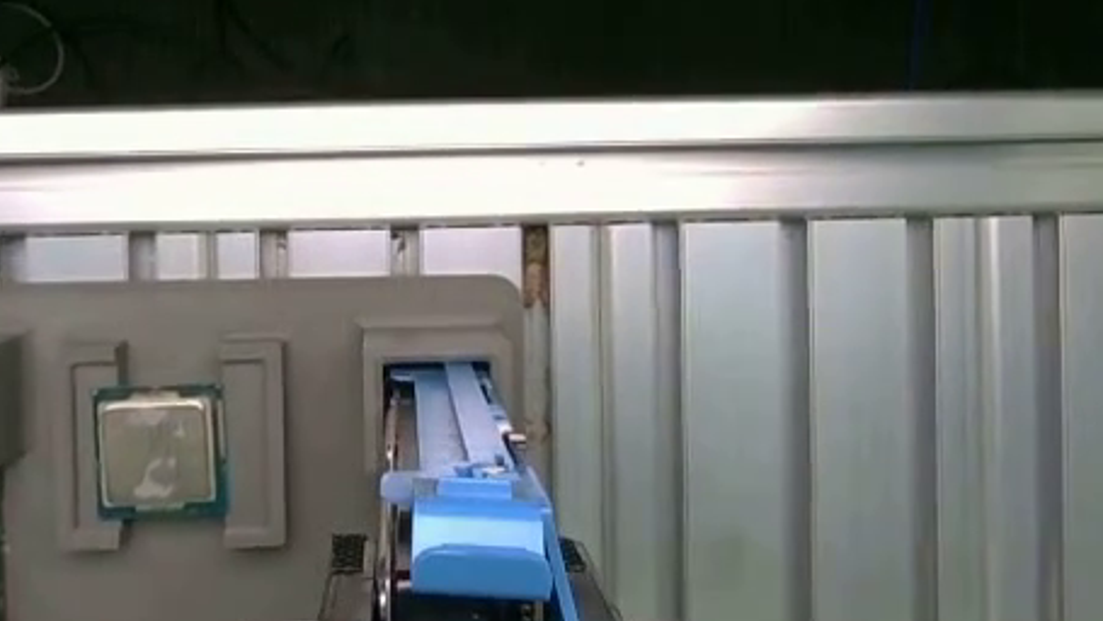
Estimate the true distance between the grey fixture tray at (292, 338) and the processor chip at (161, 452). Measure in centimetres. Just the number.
4.9
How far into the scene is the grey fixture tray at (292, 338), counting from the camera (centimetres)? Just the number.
28.2
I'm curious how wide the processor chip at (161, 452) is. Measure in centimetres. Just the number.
3.7
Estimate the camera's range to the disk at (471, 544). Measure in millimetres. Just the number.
128
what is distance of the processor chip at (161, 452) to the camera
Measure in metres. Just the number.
0.271
